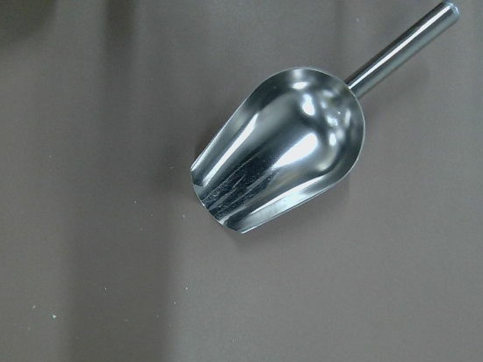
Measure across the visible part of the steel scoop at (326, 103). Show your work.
Real size ≈ 7.9 cm
Edges: (292, 69), (364, 141)
Size in pixels = √((364 − 292)² + (141 − 69)²) = 102 px
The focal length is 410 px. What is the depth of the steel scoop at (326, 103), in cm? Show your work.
Depth = focal length × real size ÷ size in pixels = 410 × 7.9 ÷ 102 = 31.8 cm
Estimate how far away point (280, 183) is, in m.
0.326
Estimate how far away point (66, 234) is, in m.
0.351
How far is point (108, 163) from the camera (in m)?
0.350
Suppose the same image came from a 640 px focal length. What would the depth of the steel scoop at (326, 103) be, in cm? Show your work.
Depth = focal length × real size ÷ size in pixels = 640 × 7.9 ÷ 102 = 49.6 cm
